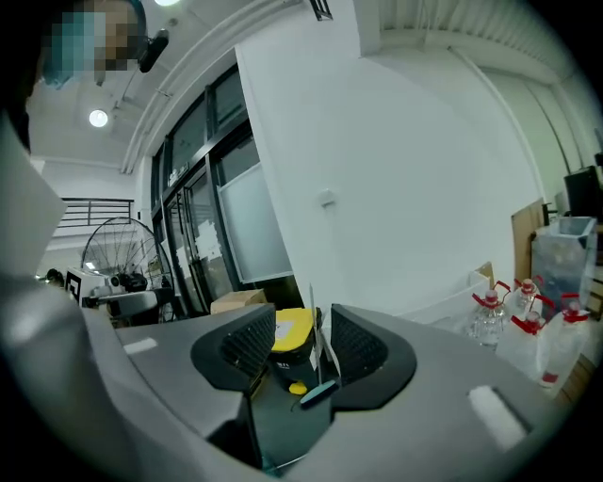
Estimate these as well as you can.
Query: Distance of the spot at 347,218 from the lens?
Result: 84.9 cm
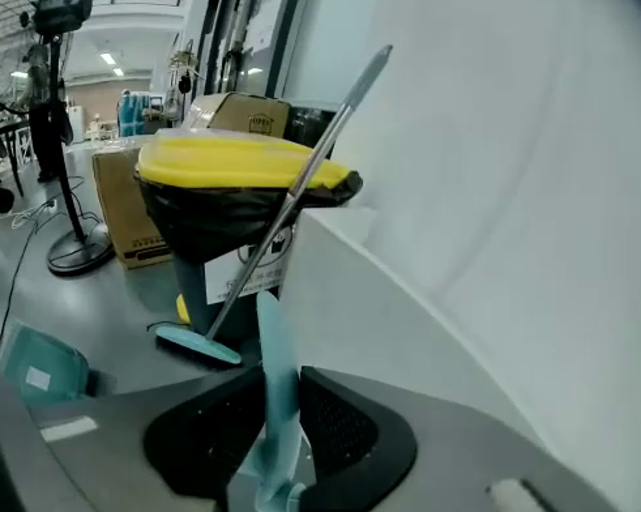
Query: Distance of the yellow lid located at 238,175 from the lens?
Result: 24.1 cm
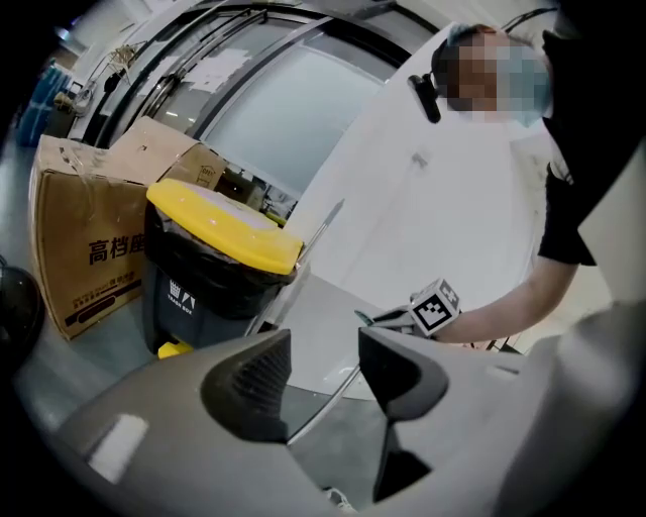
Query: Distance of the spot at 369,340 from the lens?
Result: 9.9 cm
